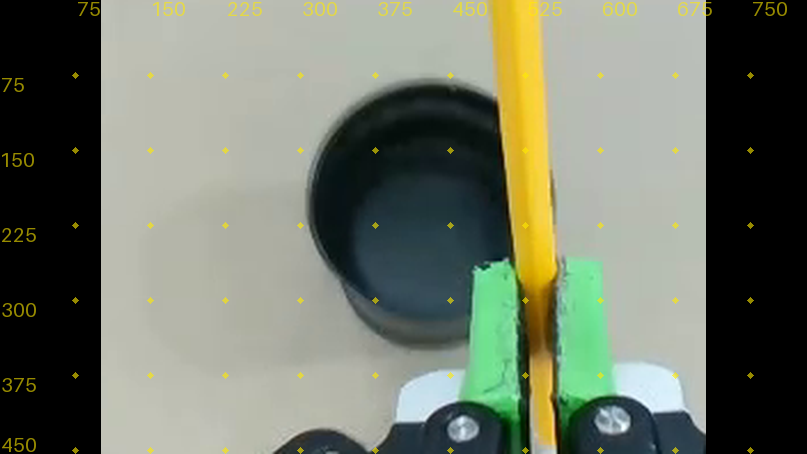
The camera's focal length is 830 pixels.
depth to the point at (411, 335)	32.9 cm
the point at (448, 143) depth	30.7 cm
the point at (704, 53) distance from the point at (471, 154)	15.5 cm
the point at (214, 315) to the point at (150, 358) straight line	3.6 cm
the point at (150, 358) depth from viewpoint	35.7 cm
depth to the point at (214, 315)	36.2 cm
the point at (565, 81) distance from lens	38.3 cm
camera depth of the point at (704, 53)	38.6 cm
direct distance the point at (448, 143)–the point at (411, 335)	7.8 cm
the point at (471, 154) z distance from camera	31.0 cm
